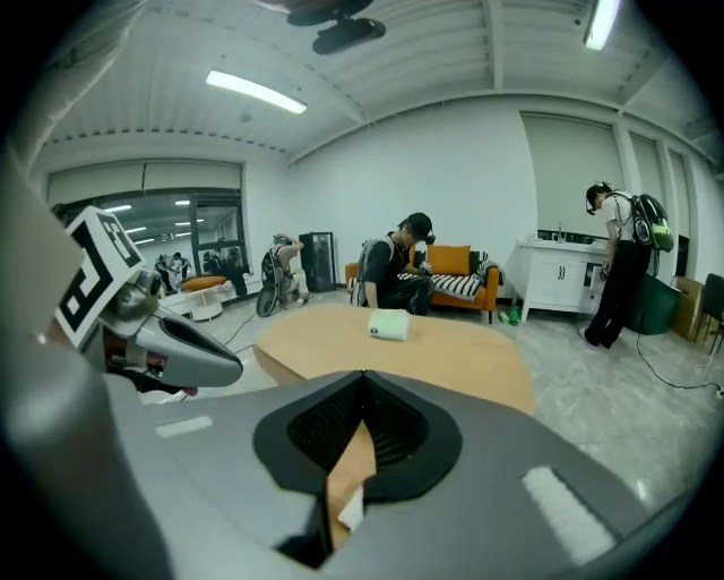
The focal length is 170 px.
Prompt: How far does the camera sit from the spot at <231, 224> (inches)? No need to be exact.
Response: 101

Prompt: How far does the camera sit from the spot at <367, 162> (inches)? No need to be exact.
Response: 88

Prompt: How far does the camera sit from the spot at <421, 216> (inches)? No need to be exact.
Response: 43

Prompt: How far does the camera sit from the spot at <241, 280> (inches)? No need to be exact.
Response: 106

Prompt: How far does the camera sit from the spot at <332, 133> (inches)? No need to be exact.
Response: 90

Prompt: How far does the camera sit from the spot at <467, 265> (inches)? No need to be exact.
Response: 67

